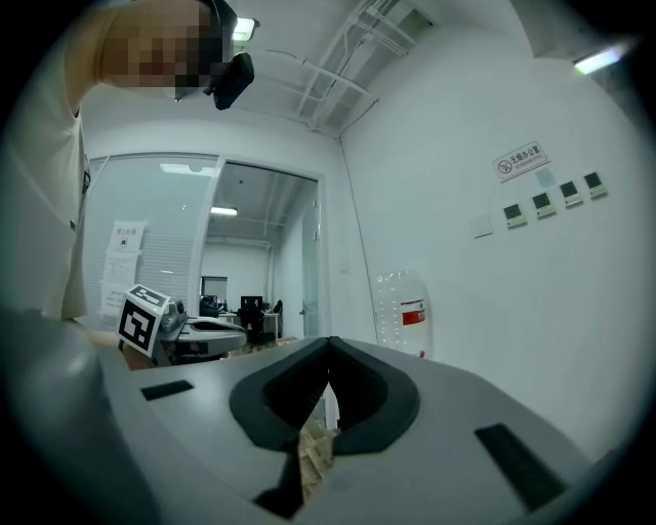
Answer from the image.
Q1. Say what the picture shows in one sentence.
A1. A fisheye gripper camera looks out over its black jaws into a white office space, with a person leaning in at the upper left.

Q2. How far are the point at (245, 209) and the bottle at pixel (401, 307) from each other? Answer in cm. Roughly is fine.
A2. 416cm

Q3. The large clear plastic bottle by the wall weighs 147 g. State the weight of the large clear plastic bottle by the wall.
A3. The bottle weighs 147 g.

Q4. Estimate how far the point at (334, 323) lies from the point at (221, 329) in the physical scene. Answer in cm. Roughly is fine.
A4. 108cm

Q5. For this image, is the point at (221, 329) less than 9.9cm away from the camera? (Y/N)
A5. N

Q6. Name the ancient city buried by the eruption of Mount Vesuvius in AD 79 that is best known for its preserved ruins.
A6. Pompeii

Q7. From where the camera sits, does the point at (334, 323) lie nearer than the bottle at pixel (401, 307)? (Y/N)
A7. N

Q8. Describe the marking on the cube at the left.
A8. It has blocky black-and-white square patterns, like a fiducial marker.

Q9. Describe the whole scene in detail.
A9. A wide fisheye view looks past black gripper jaws holding a thin tan, patterned item, with a pale grey body around them. A person in light clothing with a pixelated face leans in at the upper left, near a second device carrying a black-and-white marker cube. Behind are white walls, a glass partition with papers on it, and a doorway opening onto an office with a desk and chair.

